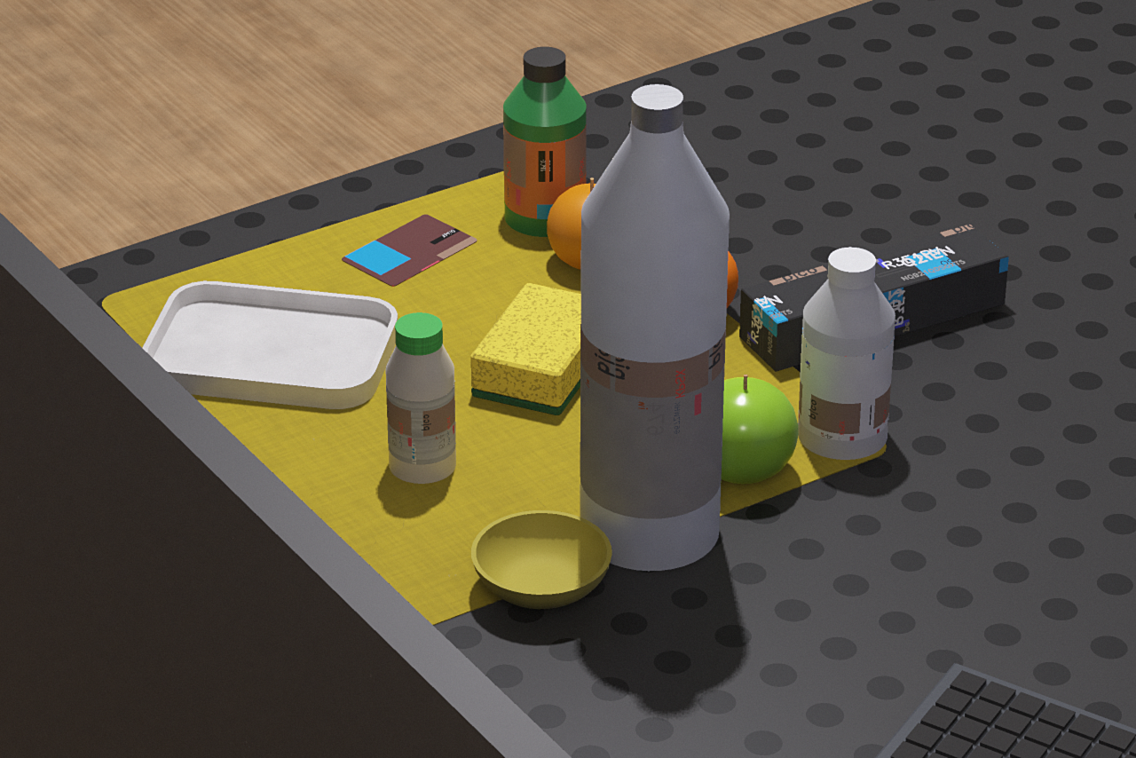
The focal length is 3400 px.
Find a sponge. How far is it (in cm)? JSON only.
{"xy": [532, 352], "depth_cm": 225.4}
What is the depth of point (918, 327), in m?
2.338
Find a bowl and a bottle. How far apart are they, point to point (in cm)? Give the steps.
Bowl: at (541, 558), depth ≈ 211.4 cm
Bottle: at (846, 361), depth ≈ 216.9 cm
Gap in the image plane ≈ 22.9 cm
Depth gap = 216.9 - 211.4 = 5.5 cm
Straight-line distance = √(gap in the image plane² + depth gap²) = √(22.9² + 5.5²) = 23.6 cm
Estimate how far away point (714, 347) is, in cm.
204.2
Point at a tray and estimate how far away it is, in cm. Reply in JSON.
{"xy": [274, 343], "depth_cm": 231.9}
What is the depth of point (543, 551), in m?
2.117
